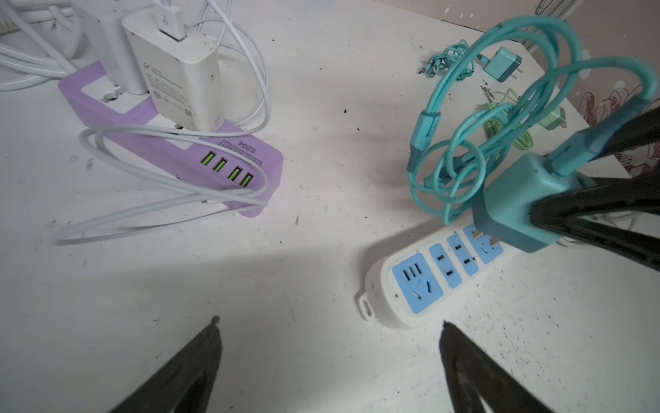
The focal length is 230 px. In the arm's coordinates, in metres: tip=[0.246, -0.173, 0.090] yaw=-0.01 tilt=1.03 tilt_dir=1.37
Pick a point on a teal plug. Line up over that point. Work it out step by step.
Teal plug: at (511, 207)
Going straight down, the gripper lands at: (292, 339)
Error right in the picture ≈ 0.097 m
Error up in the picture ≈ 0.057 m
Picture right, in the arm's axes = (cos(yaw), sin(yaw)) = (cos(-0.01), sin(-0.01)) = (1.000, -0.010)
Picture up, in the arm's axes = (-sin(yaw), cos(yaw)) = (0.010, 1.000)
Move = error right × picture right + error up × picture up = 0.097 × (1.000, -0.010) + 0.057 × (0.010, 1.000) = (0.098, 0.056) m
New position = tip + move = (0.246, -0.173) + (0.098, 0.056) = (0.344, -0.117) m
Distance to move = √(0.098² + 0.056²) = 0.113 m
Lined up to begin with (within 0.02 m)? 0.113 ≥ 0.02, so no
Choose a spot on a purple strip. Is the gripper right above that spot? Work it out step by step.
Purple strip: at (232, 161)
Going straight down, the gripper lands at: (292, 339)
Error right in the picture ≈ -0.059 m
Error up in the picture ≈ 0.107 m
Picture right, in the arm's axes = (cos(yaw), sin(yaw)) = (cos(-0.01), sin(-0.01)) = (1.000, -0.010)
Picture up, in the arm's axes = (-sin(yaw), cos(yaw)) = (0.010, 1.000)
Move = error right × picture right + error up × picture up = -0.059 × (1.000, -0.010) + 0.107 × (0.010, 1.000) = (-0.058, 0.108) m
New position = tip + move = (0.246, -0.173) + (-0.058, 0.108) = (0.188, -0.065) m
Distance to move = √((-0.058)² + 0.108²) = 0.123 m
Lined up (within 0.02 m)? 0.123 ≥ 0.02, so no
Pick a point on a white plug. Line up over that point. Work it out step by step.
White plug: at (178, 72)
Going straight down, the gripper lands at: (292, 339)
Error right in the picture ≈ -0.090 m
Error up in the picture ≈ 0.123 m
Picture right, in the arm's axes = (cos(yaw), sin(yaw)) = (cos(-0.01), sin(-0.01)) = (1.000, -0.010)
Picture up, in the arm's axes = (-sin(yaw), cos(yaw)) = (0.010, 1.000)
Move = error right × picture right + error up × picture up = -0.090 × (1.000, -0.010) + 0.123 × (0.010, 1.000) = (-0.089, 0.124) m
New position = tip + move = (0.246, -0.173) + (-0.089, 0.124) = (0.157, -0.049) m
Distance to move = √((-0.089)² + 0.124²) = 0.153 m
Lined up to begin with (within 0.02 m)? 0.153 ≥ 0.02, so no
